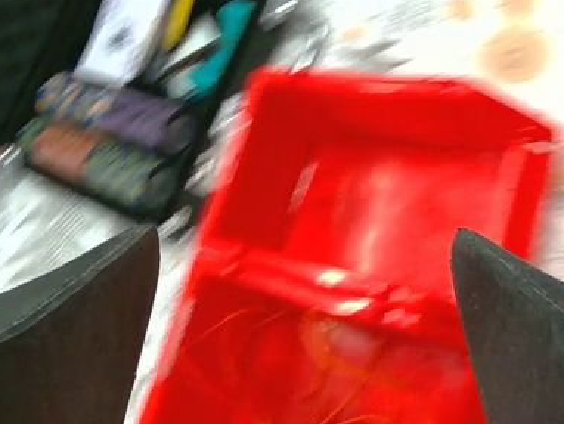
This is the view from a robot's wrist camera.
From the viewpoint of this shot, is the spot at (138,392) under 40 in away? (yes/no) Yes.
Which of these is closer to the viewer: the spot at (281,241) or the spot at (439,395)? The spot at (439,395).
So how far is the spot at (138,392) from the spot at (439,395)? Approximately 8.7 in.
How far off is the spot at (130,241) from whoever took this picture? Approximately 5.2 in.
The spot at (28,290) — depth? Approximately 4.0 in.
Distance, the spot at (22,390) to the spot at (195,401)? Approximately 11.0 in.
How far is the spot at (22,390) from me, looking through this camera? Approximately 3.3 in.
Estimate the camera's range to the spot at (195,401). Approximately 13.8 in.
